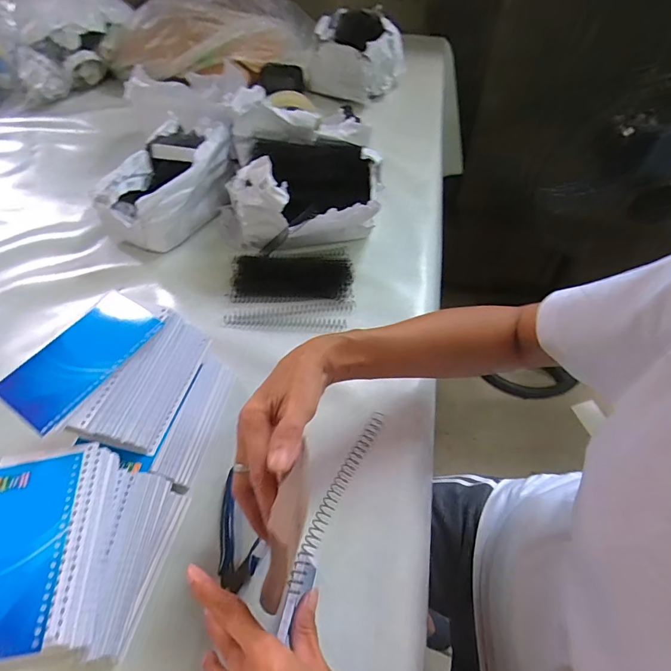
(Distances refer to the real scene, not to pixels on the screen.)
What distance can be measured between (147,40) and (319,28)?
373 mm

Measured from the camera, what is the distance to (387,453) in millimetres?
422

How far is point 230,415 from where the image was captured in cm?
46.1

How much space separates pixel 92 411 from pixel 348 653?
0.283 meters

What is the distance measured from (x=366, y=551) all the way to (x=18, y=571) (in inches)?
10.40

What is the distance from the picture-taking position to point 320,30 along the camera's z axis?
823 millimetres

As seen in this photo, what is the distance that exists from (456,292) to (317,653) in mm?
1642

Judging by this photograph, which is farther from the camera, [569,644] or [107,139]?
[107,139]

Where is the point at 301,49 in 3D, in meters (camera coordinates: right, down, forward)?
(-0.071, -0.588, 0.854)

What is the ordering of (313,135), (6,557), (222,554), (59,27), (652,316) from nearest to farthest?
(652,316) → (6,557) → (222,554) → (313,135) → (59,27)

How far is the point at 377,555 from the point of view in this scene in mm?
375

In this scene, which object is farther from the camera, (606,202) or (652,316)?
(606,202)

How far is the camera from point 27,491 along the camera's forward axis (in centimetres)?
32.0

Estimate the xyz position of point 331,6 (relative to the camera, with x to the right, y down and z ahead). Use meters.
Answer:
(-0.013, -0.957, 1.207)

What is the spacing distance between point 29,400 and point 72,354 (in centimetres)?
4.8

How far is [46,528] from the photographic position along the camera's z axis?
30.1cm

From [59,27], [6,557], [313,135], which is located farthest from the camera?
[59,27]

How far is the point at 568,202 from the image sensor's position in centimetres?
91.5

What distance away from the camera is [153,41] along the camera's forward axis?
0.873 m

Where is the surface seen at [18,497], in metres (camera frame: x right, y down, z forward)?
(-0.243, 0.124, 0.318)

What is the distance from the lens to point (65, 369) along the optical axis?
0.361 m

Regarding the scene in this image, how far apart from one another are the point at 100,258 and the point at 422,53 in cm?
88.9

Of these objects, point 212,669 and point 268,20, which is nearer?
point 212,669
